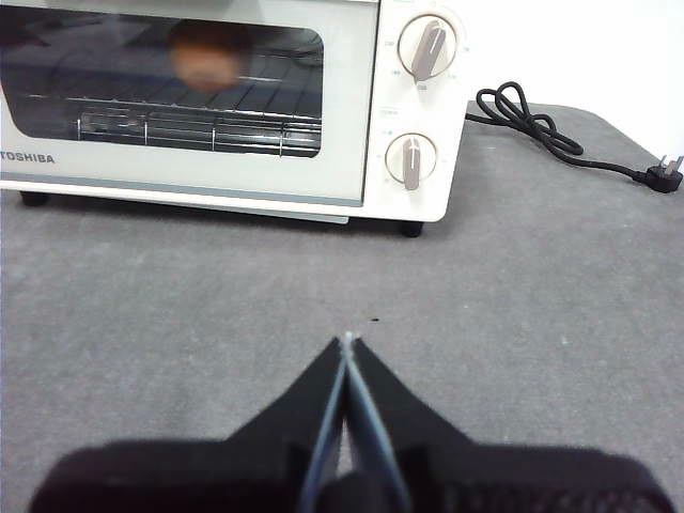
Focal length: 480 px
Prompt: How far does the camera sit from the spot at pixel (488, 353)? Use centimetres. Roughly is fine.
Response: about 30 cm

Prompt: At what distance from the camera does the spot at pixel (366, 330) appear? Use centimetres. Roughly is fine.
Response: about 31 cm

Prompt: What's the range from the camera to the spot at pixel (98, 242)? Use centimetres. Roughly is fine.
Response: about 37 cm

